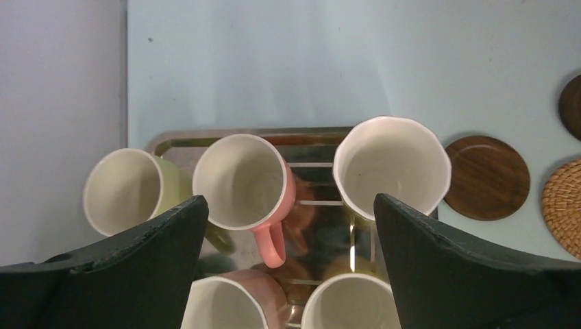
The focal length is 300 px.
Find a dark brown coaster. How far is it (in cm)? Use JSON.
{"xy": [487, 195], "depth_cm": 30.1}
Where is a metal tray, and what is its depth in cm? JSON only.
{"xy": [331, 245], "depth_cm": 31.9}
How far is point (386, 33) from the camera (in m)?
0.365
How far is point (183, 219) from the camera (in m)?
0.117
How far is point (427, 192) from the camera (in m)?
0.223
